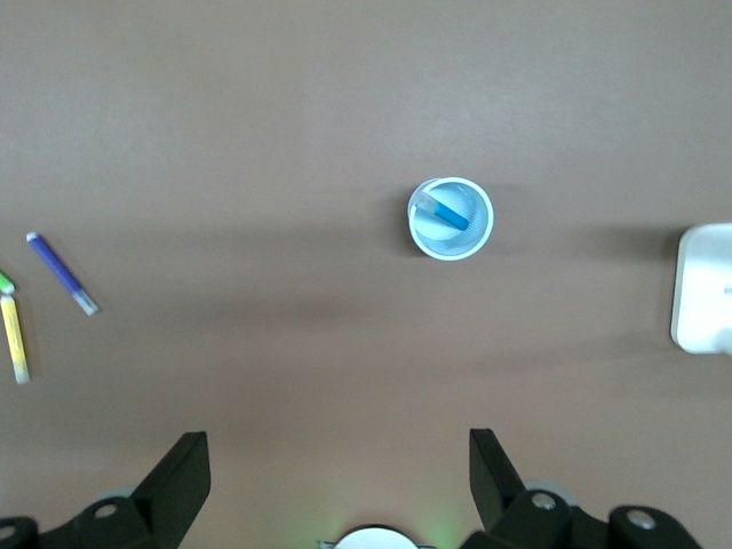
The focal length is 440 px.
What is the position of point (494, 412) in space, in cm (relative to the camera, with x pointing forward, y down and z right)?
(63.1, 19.5, 18.0)

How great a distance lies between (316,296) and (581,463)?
458 mm

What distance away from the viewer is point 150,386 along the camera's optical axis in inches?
25.79

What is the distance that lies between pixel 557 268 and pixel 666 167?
174 millimetres

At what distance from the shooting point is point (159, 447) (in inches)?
26.82

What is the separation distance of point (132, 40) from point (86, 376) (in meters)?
0.475

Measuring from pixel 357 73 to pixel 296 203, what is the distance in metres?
0.174

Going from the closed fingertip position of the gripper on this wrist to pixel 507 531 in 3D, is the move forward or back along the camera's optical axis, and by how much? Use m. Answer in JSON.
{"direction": "back", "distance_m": 0.072}

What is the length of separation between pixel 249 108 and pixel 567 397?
57.6cm

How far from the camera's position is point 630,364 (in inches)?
23.68

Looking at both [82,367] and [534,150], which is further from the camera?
[82,367]

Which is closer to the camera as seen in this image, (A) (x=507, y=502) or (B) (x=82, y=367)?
(A) (x=507, y=502)

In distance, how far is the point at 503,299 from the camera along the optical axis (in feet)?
1.935

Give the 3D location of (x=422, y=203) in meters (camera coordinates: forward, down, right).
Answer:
(0.555, -0.092, 0.067)

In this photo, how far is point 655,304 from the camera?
0.579 metres

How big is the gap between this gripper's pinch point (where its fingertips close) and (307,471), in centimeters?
57.1

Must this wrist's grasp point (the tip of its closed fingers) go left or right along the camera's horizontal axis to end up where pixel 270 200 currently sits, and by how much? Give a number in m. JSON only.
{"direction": "left", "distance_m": 0.117}

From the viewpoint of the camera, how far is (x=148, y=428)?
67.4cm

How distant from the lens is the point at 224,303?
2.018 feet

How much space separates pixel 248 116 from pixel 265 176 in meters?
0.076

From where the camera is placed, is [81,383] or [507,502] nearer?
[507,502]

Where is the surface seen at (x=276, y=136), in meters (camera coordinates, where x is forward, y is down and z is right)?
(0.555, -0.176, -0.116)

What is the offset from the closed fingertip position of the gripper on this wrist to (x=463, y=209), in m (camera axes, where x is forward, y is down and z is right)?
(0.394, -0.143, 0.130)

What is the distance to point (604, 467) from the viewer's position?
643 millimetres

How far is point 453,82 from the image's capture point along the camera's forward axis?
52.8 cm

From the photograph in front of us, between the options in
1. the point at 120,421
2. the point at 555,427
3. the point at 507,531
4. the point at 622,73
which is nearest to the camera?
the point at 507,531

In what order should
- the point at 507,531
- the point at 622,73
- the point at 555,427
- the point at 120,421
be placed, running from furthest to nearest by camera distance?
the point at 120,421 > the point at 555,427 > the point at 622,73 > the point at 507,531
